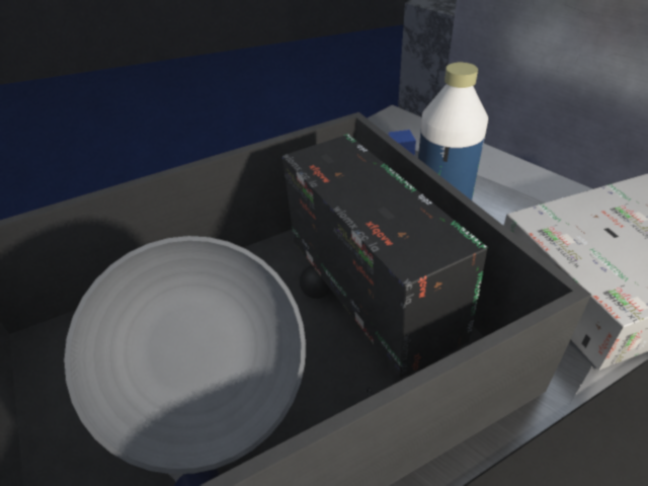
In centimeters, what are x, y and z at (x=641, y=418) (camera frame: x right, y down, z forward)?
(24.4, 13.5, 39.1)

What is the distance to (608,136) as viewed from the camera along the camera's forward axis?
2.434 feet

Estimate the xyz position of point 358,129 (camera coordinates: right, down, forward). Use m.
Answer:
(0.037, -0.120, 0.535)

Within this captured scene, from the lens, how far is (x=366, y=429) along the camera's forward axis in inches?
11.57

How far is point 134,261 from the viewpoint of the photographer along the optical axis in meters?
0.338

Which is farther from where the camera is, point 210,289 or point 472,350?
point 210,289

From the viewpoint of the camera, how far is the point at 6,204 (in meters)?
1.848

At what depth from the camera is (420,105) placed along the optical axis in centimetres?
215.0

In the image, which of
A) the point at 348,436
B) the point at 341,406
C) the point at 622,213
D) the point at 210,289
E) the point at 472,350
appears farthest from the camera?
the point at 622,213

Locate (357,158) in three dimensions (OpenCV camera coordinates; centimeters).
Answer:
(2.9, -7.3, 43.8)

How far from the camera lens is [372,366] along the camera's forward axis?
1.451 ft

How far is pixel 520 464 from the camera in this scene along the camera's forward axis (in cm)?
36.8

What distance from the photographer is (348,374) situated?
43.7cm

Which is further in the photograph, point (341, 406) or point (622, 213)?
point (622, 213)

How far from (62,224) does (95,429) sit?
0.677ft

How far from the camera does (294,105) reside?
2.329 meters

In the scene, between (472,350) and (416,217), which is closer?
(472,350)

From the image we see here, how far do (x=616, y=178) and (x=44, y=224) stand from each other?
0.758 metres

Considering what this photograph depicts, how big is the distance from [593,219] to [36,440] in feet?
1.727

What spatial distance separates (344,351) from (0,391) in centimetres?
28.1

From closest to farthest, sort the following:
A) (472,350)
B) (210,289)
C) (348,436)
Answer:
(348,436) < (472,350) < (210,289)

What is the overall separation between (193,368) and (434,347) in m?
0.179

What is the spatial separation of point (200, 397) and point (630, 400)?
332 millimetres
